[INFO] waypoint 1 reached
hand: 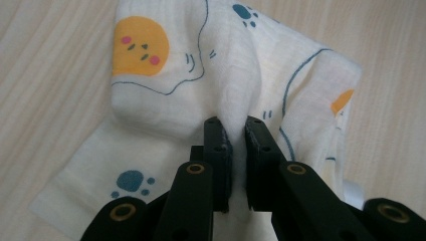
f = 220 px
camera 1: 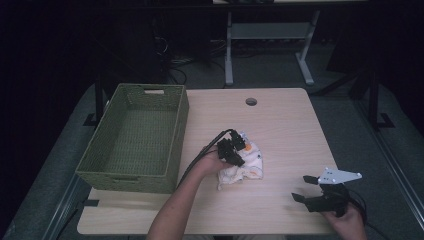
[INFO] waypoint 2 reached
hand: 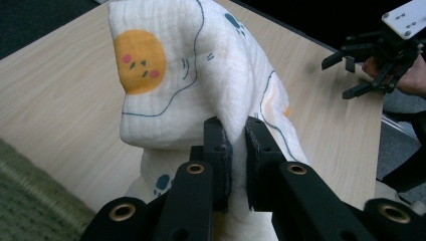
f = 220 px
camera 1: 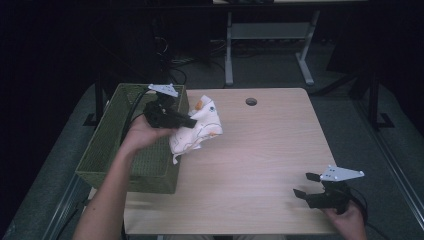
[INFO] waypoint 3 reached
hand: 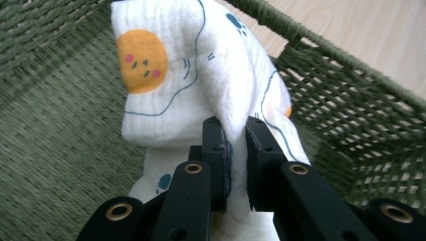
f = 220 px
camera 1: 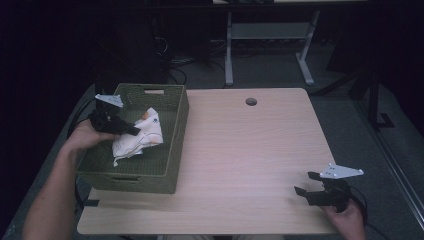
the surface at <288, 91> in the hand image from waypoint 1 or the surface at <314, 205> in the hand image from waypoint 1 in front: The surface at <314, 205> in the hand image from waypoint 1.
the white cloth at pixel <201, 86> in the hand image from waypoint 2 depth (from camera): 10.1 cm.
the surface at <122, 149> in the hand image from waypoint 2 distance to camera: 29.7 cm.
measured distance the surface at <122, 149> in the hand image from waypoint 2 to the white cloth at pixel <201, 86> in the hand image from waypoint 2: 23.6 cm.
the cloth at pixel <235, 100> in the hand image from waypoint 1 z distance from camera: 9.1 cm.
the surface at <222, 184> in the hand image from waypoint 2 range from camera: 7.8 cm.
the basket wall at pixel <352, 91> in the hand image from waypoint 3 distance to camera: 17.6 cm.
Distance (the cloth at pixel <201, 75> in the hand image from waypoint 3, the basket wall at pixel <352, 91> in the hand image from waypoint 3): 14.1 cm.
